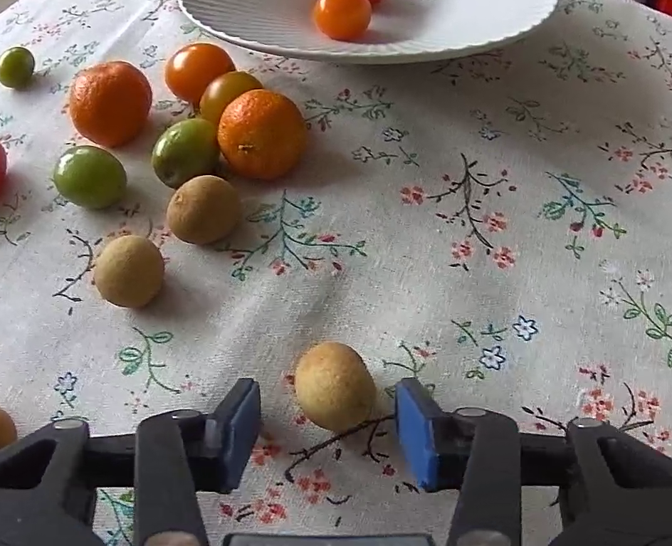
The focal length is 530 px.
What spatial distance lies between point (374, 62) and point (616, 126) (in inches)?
5.54

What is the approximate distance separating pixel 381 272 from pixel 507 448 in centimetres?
12.0

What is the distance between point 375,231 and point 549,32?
0.21 metres

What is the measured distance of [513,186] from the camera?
0.725 feet

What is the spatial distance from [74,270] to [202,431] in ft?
0.44

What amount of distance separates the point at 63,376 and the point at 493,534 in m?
0.17

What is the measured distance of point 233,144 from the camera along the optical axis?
0.685ft

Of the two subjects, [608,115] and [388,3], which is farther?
[388,3]

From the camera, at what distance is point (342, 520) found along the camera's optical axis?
14.8cm

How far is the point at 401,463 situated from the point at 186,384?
7.5 cm

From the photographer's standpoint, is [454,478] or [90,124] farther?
[90,124]

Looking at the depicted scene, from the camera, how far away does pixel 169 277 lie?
7.81 inches

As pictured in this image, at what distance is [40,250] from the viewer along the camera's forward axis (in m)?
0.21

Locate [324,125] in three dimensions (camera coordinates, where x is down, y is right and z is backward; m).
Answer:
(-0.068, -0.005, -0.239)

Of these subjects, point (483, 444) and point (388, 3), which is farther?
point (388, 3)

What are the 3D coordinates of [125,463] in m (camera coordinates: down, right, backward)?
(0.036, -0.039, -0.089)

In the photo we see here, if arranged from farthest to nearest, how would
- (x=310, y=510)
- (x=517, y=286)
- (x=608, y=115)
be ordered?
1. (x=608, y=115)
2. (x=517, y=286)
3. (x=310, y=510)

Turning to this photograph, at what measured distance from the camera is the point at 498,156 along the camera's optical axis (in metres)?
0.23

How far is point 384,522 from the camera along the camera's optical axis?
0.481 feet

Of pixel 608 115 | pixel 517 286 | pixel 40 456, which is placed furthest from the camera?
pixel 608 115

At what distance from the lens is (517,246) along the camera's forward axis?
0.20m

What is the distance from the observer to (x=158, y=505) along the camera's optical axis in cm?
6.5

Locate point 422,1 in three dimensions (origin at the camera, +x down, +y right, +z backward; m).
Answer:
(-0.166, 0.054, -0.293)
